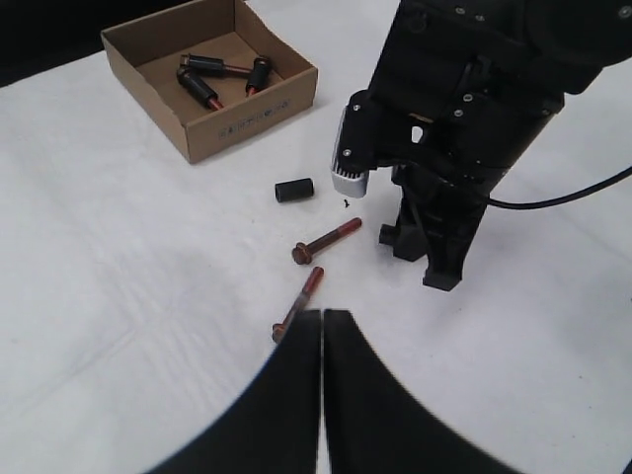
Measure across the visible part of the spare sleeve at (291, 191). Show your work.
Physical span ≈ 3.4 cm
Opposite edges: (276, 194), (313, 187)
Apparent span = √((313 − 276)² + (194 − 187)²) = 38 px
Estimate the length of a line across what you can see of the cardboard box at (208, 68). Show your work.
Physical span ≈ 15.5 cm
Opposite edges: (138, 102), (278, 36)
Apparent span = √((278 − 138)² + (102 − 36)²) = 155 px
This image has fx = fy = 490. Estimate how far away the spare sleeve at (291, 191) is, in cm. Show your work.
Depth = focal length × physical span ÷ apparent span = 490 × 3.4 ÷ 38 = 43.8 cm
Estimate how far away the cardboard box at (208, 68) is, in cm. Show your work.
Depth = focal length × physical span ÷ apparent span = 490 × 15.5 ÷ 155 = 49.0 cm
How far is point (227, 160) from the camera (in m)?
0.463
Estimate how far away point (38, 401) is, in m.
0.332
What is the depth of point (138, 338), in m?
0.363
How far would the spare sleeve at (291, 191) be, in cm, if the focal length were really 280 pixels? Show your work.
Depth = focal length × physical span ÷ apparent span = 280 × 3.4 ÷ 38 = 25.1 cm
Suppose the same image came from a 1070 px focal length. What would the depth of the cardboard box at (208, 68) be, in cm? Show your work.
Depth = focal length × physical span ÷ apparent span = 1070 × 15.5 ÷ 155 = 107.0 cm
